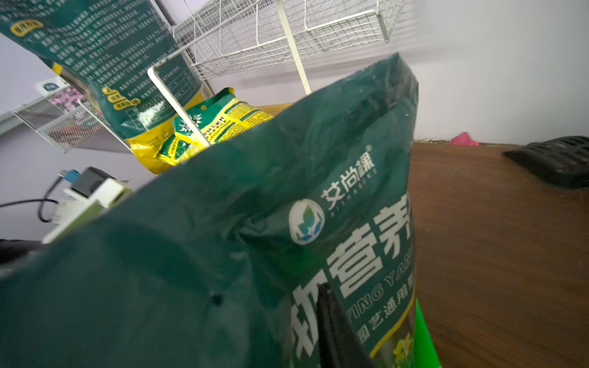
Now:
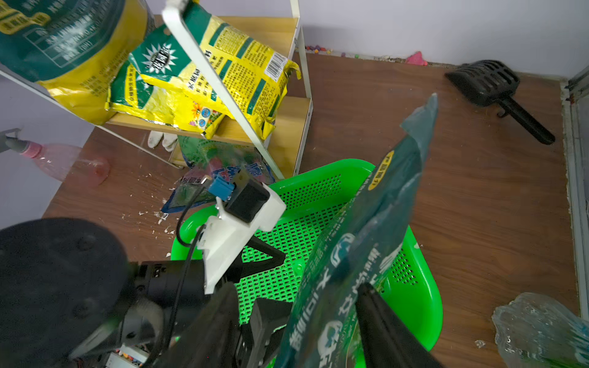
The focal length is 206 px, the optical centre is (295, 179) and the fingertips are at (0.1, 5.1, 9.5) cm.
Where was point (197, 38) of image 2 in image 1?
[218, 109]
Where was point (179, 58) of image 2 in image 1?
[202, 122]
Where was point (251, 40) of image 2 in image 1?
[257, 111]
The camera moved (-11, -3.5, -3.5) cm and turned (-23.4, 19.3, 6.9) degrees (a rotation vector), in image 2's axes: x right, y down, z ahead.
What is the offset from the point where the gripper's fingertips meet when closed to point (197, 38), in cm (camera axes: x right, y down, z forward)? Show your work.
Match in image 1: (218, 109)
Lens distortion: small
With the camera's turn undone = (218, 109) rotated by (23.4, -19.3, -6.9) degrees = (56, -26)
Disparity in x = 56 - 197 = -141 px
Pixels from centre = 56 - 295 = -239 px
Depth = (focal length * move right - pixels from centre * move ahead) / disparity = (206 * (-11) - (-239) * (-3.5)) / (-141) = (-2266 - 836.5) / (-141) = -3102.5 / (-141) = 22.0 cm
Right of the camera ~ -10.6 cm
Down from the camera ~ -14.0 cm
Offset = (right, down, depth) - fingertips = (-10.6, -14.0, 22.0) - (0.1, 5.1, 9.5) = (-10.7, -19.1, 12.5) cm
Would closing now pinch that exact spot? no
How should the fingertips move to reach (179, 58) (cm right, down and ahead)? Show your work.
Match in image 1: (202, 122)
Lens distortion: small
With the camera's turn undone = (202, 122) rotated by (23.4, -19.3, -6.9) degrees = (34, -1)
Disparity in x = 34 - 179 = -145 px
Pixels from centre = 34 - 295 = -261 px
Depth = (focal length * move right - pixels from centre * move ahead) / disparity = (206 * (-11) - (-261) * (-3.5)) / (-145) = (-2266 - 913.5) / (-145) = -3179.5 / (-145) = 21.9 cm
Right of the camera ~ -12.4 cm
Down from the camera ~ -12.0 cm
Offset = (right, down, depth) - fingertips = (-12.4, -12.0, 21.9) - (0.1, 5.1, 9.5) = (-12.5, -17.1, 12.4) cm
Would closing now pinch that exact spot? no
